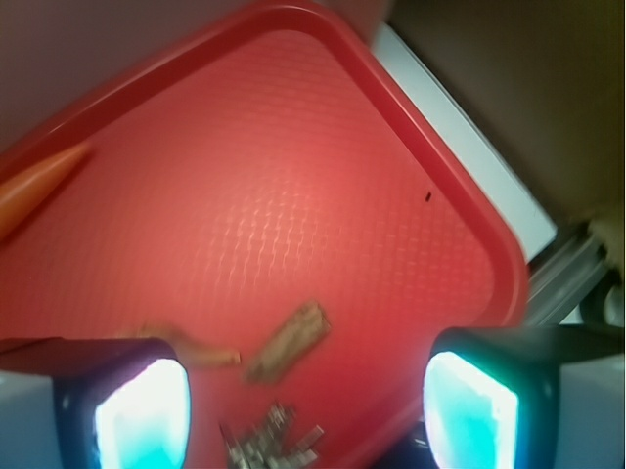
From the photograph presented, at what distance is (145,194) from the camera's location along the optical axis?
0.724 feet

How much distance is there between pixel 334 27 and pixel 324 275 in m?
0.186

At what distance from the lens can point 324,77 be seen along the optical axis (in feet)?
0.797

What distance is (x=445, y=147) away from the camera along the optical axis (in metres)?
0.225

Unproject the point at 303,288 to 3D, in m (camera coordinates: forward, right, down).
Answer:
(0.218, 0.004, 0.033)

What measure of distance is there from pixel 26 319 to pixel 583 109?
38.8 cm

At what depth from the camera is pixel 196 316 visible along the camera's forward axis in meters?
0.210

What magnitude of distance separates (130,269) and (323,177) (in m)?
0.146

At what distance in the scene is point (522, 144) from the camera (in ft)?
0.764

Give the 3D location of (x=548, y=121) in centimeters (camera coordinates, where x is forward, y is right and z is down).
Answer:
(20.8, 17.3, -8.1)

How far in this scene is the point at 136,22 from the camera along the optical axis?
199 millimetres

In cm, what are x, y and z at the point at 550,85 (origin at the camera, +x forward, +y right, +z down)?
(19.4, 16.5, -10.1)

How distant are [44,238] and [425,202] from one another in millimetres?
270

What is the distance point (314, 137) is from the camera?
9.28 inches

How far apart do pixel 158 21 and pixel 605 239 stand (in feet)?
1.177

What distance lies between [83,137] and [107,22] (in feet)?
0.260

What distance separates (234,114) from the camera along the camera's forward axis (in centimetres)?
23.4

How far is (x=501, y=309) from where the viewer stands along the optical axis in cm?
21.5
